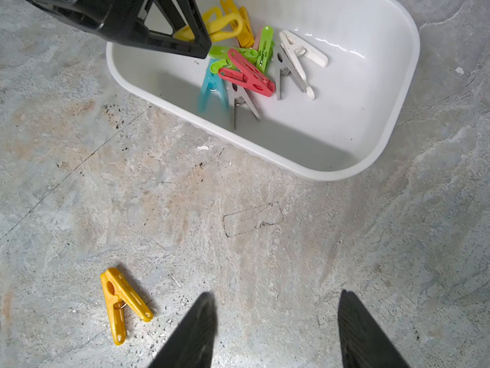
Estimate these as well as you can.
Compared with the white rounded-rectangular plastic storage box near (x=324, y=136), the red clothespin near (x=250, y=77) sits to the left in the photo.
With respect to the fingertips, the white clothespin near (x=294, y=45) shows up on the right side of the frame.
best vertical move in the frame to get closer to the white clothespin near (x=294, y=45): up
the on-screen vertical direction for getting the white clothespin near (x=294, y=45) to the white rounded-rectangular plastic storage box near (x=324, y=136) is down
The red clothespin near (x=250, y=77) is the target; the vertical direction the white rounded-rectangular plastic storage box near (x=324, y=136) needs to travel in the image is up.
